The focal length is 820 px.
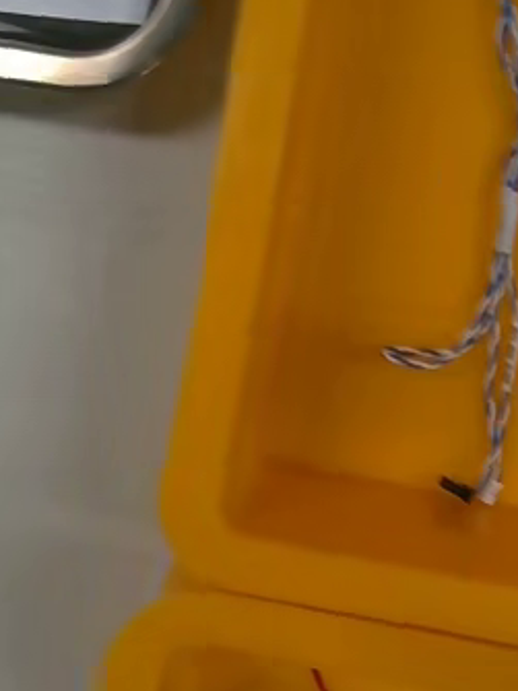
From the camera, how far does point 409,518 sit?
24.9 centimetres

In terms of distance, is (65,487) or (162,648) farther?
(65,487)

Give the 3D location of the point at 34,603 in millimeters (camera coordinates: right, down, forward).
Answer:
(-78, 90, 287)

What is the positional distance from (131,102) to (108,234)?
0.04 meters

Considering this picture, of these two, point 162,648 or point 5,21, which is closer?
point 162,648

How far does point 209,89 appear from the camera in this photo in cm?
26.8

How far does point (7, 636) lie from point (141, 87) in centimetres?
19.5

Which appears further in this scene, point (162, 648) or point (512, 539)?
point (512, 539)

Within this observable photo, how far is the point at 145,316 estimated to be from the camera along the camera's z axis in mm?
278

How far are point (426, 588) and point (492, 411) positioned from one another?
7.6cm

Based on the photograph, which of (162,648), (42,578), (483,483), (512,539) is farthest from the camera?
(42,578)

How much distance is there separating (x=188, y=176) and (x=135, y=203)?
0.02 m

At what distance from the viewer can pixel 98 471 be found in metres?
0.28

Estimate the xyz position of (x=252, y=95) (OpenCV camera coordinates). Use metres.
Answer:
(-0.002, -0.062, 0.202)

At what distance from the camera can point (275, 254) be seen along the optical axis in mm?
216

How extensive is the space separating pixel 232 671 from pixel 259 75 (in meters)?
0.20

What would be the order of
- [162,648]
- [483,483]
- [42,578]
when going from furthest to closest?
[42,578], [483,483], [162,648]

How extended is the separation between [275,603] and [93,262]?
129mm

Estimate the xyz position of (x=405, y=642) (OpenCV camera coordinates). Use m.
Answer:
(0.038, 0.078, 0.212)

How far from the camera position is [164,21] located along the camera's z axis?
0.26 m

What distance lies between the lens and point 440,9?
255mm

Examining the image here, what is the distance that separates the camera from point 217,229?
20.5 cm

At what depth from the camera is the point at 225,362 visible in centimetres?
20.9
